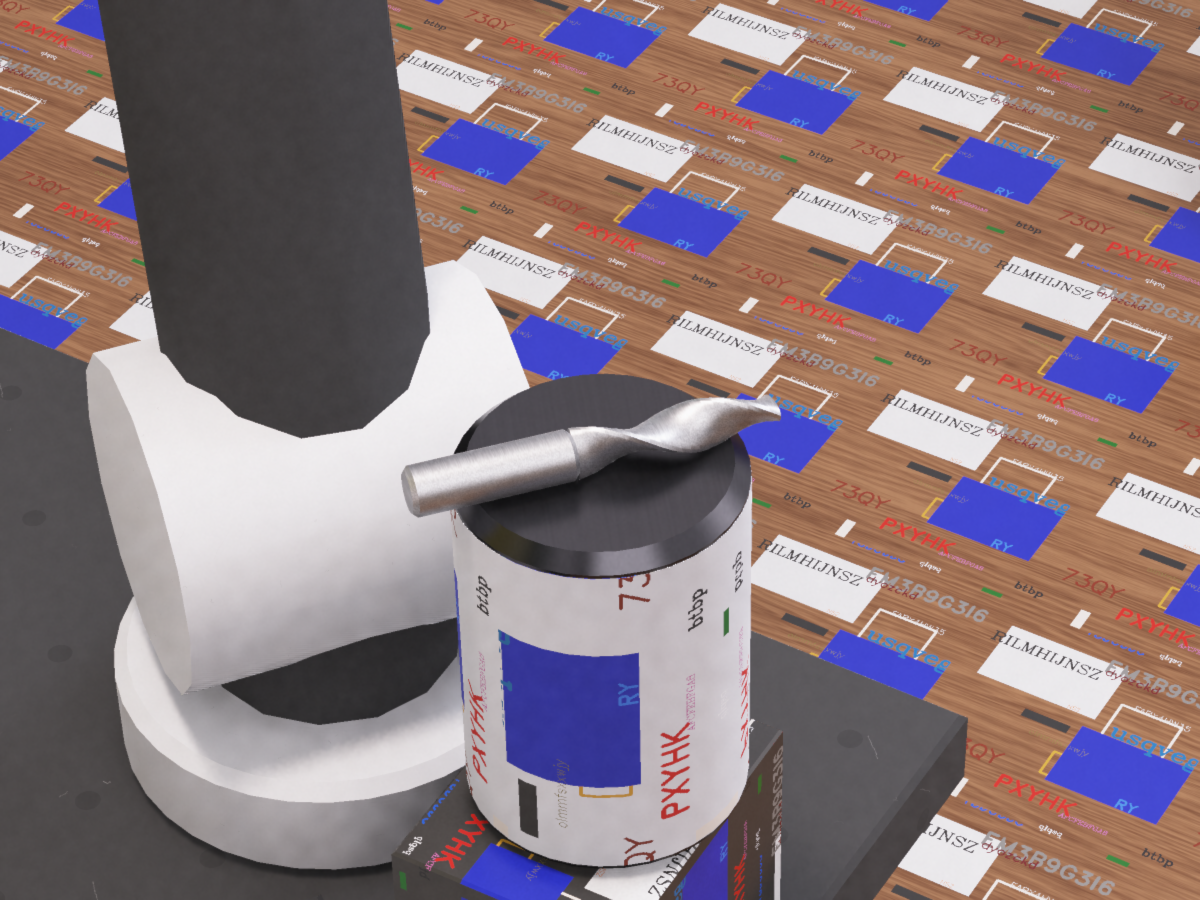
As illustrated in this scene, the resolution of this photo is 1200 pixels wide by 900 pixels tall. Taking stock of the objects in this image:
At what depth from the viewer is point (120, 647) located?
3.538 ft

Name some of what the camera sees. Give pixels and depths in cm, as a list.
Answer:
- can (606,636): 90.2 cm

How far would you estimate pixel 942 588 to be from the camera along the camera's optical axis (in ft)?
7.21

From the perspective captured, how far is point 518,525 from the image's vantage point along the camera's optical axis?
896 mm

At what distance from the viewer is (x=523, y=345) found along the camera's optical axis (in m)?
2.37

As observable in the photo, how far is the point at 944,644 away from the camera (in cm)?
216.3

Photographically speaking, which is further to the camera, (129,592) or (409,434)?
(129,592)

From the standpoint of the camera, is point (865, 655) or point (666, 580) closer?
point (666, 580)

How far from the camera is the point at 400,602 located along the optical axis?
39.97 inches

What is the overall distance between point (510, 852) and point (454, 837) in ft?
0.05

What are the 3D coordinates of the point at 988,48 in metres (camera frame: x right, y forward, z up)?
(0.270, 2.610, 0.280)

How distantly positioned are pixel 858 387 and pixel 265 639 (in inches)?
53.50

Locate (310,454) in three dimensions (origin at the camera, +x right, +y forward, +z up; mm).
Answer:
(-76, 990, -1)

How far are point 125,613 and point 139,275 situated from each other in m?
1.36

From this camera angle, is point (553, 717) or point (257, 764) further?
point (257, 764)

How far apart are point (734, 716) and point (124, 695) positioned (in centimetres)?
20.6

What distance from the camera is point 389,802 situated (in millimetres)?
1037

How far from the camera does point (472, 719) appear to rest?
0.95 m
